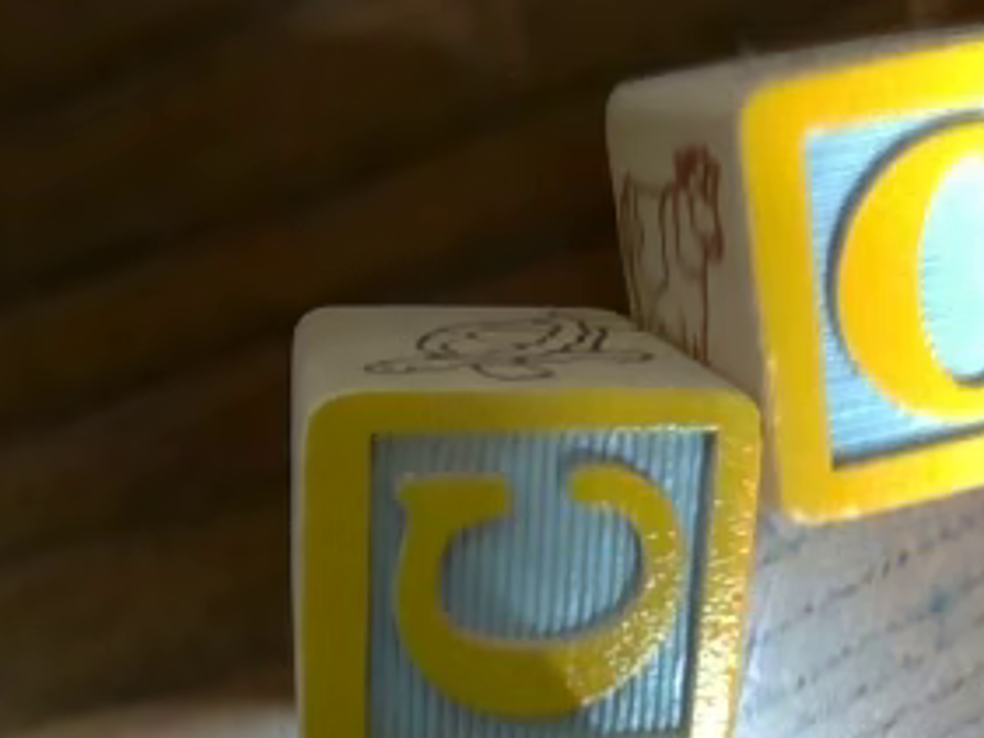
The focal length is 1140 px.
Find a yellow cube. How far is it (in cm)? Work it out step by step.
Position in the image: (523, 449)
Edge pixels: (295, 559), (751, 559)
Apparent size = 751 - 295 = 456 px
Actual size ≈ 3.0 cm
Distance = focal length × actual size / apparent size = 1140 × 3.0 / 456 = 7.5 cm
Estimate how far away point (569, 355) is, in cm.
8.1
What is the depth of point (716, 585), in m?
0.076
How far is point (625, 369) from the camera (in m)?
0.078
